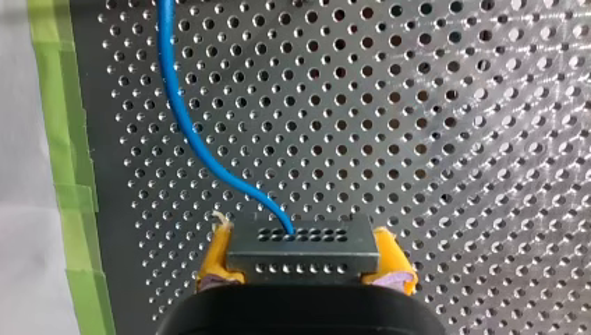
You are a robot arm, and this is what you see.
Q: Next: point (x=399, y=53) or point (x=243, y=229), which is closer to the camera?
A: point (x=243, y=229)
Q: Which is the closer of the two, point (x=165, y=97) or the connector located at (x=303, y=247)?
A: connector located at (x=303, y=247)
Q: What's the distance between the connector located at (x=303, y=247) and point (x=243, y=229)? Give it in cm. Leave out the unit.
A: 1.9
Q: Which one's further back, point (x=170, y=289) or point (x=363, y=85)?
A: point (x=170, y=289)
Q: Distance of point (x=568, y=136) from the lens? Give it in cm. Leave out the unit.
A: 29.9
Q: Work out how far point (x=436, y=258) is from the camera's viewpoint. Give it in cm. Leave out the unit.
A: 34.5
